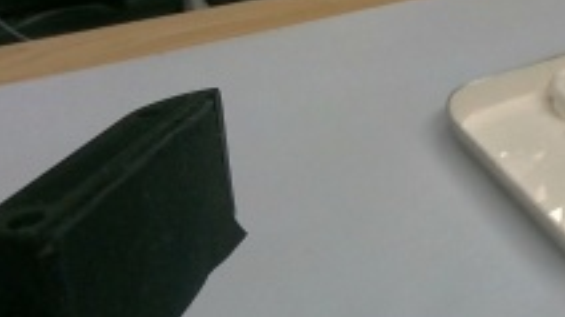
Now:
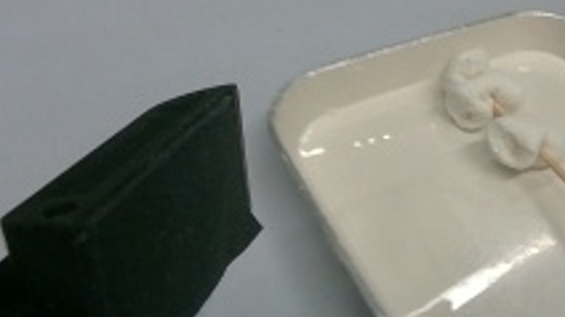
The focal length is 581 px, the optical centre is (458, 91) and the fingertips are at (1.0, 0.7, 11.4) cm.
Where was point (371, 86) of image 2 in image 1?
[503, 95]
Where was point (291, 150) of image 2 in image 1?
[459, 131]
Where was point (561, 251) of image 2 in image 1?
out of view
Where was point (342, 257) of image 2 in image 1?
[506, 183]
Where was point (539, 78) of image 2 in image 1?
out of view
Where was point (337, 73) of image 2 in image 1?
[481, 85]
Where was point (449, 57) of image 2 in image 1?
[552, 75]
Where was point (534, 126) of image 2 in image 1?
out of view
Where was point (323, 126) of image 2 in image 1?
[473, 120]
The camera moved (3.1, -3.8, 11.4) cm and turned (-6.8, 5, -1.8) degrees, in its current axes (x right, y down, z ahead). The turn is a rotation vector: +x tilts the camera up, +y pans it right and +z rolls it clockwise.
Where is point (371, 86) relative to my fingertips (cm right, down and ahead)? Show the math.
In image 1: (503, 95)
Lens distortion: small
Corrected for the turn = (503, 95) rotated by (6.8, -5, 1.8) degrees = (453, 26)
Parallax in x = 453 − 371 = 82 px
Pixels from centre = 453 − 458 = -5 px
Depth = (focal length × move right − pixels from centre × move ahead) ÷ parallax = (581 × 3.1 − (-5) × 11.4) ÷ 82 = (1801.1 − (-57)) ÷ 82 = 1858.1 ÷ 82 = 22.7 cm
Right of the camera = (x − centre x) × depth ÷ focal length = (371 − 458) × 22.7 ÷ 581 = -3.4 cm
Down from the camera = (y − centre y) × depth ÷ focal length = (86 − 91) × 22.7 ÷ 581 = -0.2 cm
Offset = (right, down, depth) − fingertips = (-3.4, -0.2, 22.7) − (1.0, 0.7, 11.4) = (-4.4, -0.9, 11.3) cm
Between the fingers? no
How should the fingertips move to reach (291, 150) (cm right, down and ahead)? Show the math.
In image 1: (459, 131)
Lens distortion: small
Corrected for the turn = (459, 131) rotated by (6.8, -5, 1.8) degrees = (408, 61)
Parallax in x = 408 − 291 = 117 px
Pixels from centre = 408 − 458 = -50 px
Depth = (focal length × move right − pixels from centre × move ahead) ÷ parallax = (581 × 3.1 − (-50) × 11.4) ÷ 117 = (1801.1 − (-570)) ÷ 117 = 2371.1 ÷ 117 = 20.3 cm
Right of the camera = (x − centre x) × depth ÷ focal length = (291 − 458) × 20.3 ÷ 581 = -5.8 cm
Down from the camera = (y − centre y) × depth ÷ focal length = (150 − 91) × 20.3 ÷ 581 = 2.1 cm
Offset = (right, down, depth) − fingertips = (-5.8, 2.1, 20.3) − (1.0, 0.7, 11.4) = (-6.8, 1.4, 8.9) cm
Between the fingers? no
